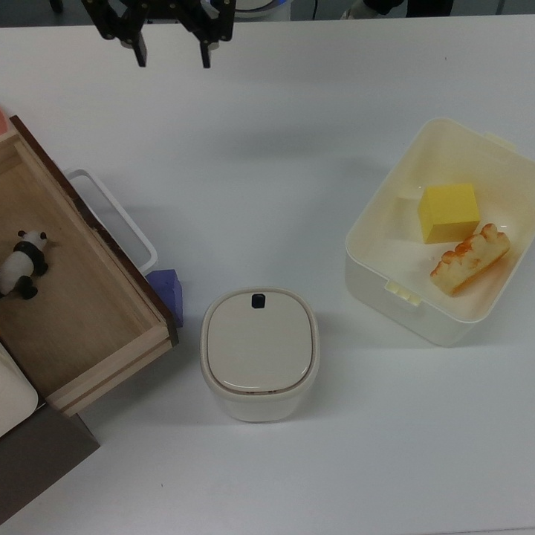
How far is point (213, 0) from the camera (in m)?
0.61
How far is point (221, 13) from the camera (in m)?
0.61
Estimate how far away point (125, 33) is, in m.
0.64
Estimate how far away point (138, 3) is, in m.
0.59
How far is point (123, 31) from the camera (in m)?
0.64
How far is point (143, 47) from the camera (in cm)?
68.4
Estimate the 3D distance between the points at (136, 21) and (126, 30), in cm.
2.3
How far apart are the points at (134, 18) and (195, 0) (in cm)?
6.2
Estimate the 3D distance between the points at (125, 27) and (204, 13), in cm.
7.7
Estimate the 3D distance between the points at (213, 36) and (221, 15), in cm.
3.6
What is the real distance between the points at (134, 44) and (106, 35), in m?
0.03
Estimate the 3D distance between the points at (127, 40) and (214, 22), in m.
0.09
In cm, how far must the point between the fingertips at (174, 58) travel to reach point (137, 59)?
3.9
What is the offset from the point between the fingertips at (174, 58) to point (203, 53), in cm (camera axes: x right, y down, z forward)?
3.3, 0.3, -2.4
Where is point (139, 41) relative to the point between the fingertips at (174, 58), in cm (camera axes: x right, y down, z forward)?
-3.0, -0.8, -2.8
